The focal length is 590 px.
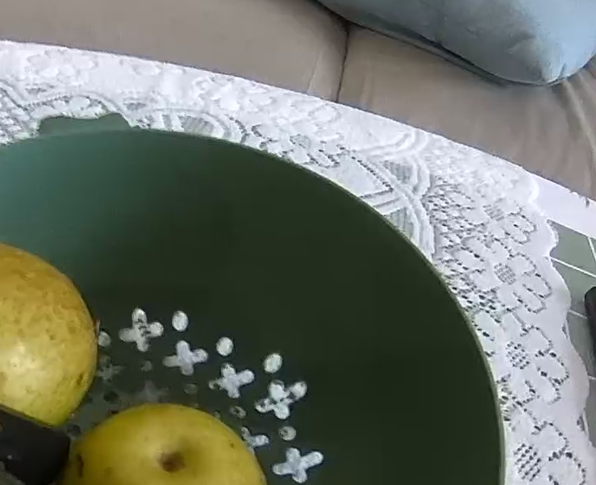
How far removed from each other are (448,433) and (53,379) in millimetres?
106

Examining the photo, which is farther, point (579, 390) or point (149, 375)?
point (579, 390)

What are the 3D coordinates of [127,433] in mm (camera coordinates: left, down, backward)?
(36, 40, -120)

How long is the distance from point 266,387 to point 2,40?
16.07 inches

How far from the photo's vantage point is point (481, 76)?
0.590 meters

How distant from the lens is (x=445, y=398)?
0.543 ft

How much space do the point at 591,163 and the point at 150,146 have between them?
0.483 meters

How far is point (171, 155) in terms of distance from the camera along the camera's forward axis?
0.691ft

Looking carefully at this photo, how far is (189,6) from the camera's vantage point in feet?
1.893

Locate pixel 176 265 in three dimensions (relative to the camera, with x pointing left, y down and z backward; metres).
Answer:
(0.046, 0.009, -0.224)

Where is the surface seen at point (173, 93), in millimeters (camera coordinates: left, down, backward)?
(85, -110, -423)

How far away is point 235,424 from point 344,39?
52.8 cm

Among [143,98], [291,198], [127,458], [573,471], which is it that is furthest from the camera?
[143,98]

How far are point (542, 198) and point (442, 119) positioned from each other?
0.124 m

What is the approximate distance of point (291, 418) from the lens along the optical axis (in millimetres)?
216

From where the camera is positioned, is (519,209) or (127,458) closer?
(127,458)

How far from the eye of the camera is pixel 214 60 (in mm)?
511

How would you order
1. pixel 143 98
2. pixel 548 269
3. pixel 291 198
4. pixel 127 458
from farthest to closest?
pixel 143 98 > pixel 548 269 > pixel 291 198 > pixel 127 458

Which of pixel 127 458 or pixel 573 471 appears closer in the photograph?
pixel 127 458

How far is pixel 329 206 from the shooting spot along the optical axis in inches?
8.05

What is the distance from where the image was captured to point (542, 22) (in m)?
0.529

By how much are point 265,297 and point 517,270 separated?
202mm

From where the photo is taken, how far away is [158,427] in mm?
121
